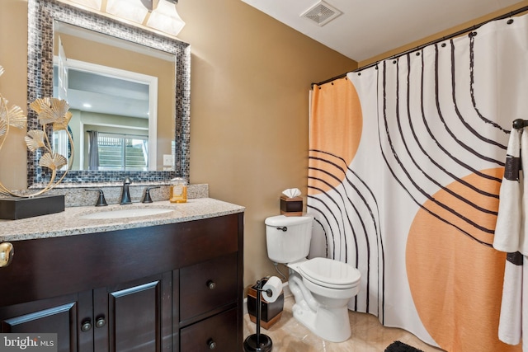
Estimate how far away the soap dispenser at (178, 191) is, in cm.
143.9
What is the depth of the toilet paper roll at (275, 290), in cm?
141.9
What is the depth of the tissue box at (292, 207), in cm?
203.9
